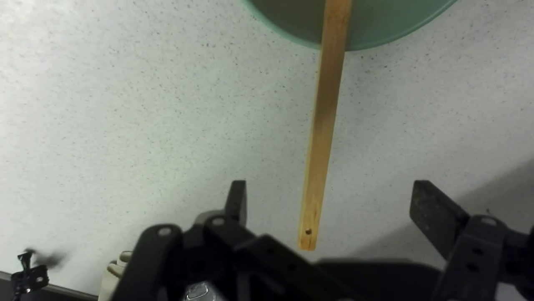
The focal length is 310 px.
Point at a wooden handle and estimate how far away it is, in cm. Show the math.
Position in the image: (325, 91)
Edges: (312, 123), (333, 125)
Size in the image = sqrt((333 - 312)^2 + (125 - 123)^2) = 21 px
Physical size ≈ 1.4 cm
Distance from the camera = focal length * physical size / size in the image = 310 * 1.4 / 21 = 20.7 cm
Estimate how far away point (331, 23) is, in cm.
17.7
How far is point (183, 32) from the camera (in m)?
0.27
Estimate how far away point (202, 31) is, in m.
0.27
